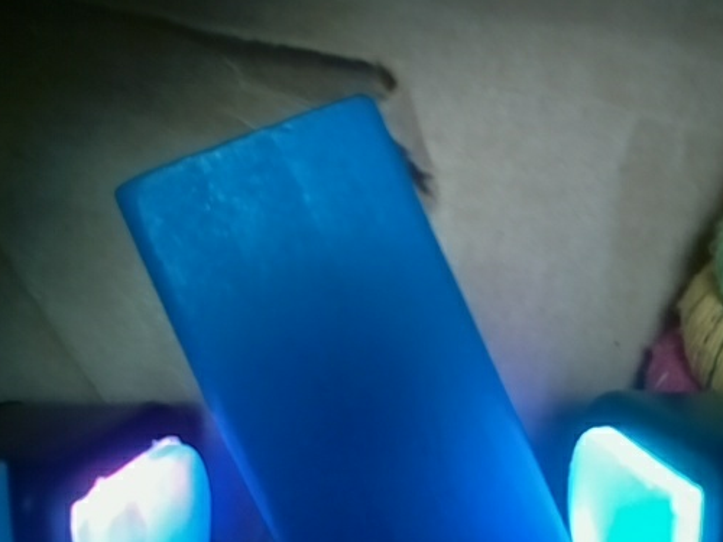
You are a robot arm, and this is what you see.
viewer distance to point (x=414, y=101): 68 mm
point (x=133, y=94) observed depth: 68 mm
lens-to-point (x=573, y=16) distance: 68 mm
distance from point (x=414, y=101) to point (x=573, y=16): 28 mm
